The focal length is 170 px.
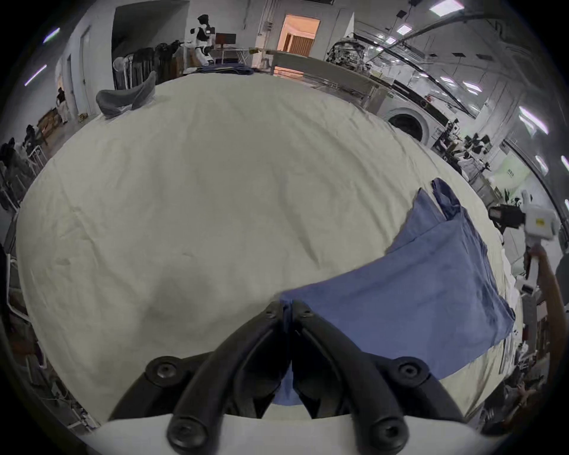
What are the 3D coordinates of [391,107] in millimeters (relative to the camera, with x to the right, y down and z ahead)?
(825, -931, 902)

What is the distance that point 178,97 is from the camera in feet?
0.950

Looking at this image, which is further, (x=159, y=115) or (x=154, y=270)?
(x=159, y=115)

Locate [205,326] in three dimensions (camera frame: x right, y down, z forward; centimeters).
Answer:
(-6.0, 7.5, 10.5)

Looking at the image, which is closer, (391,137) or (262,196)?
(262,196)

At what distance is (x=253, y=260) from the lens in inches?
5.54

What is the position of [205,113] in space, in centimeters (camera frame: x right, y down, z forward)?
(-15.2, -21.9, 25.1)

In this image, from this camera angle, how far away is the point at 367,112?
0.597 metres

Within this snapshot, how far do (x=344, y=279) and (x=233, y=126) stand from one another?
0.272 metres

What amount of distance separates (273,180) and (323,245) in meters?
0.093

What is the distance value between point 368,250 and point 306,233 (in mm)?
76

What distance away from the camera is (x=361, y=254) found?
169 mm

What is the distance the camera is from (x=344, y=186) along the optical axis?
0.218 meters

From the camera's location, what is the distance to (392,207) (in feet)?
0.740

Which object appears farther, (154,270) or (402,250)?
(402,250)

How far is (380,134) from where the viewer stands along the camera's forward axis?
410 millimetres

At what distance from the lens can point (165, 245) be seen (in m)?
0.127

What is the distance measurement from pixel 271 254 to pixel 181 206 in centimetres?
10.2

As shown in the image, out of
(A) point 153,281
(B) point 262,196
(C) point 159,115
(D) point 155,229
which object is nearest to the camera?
(A) point 153,281

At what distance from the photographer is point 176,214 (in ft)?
0.470

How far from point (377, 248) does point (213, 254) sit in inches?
6.86

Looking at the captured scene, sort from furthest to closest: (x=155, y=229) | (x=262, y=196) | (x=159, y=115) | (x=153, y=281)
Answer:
(x=159, y=115)
(x=262, y=196)
(x=155, y=229)
(x=153, y=281)

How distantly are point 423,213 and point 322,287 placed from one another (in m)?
0.254
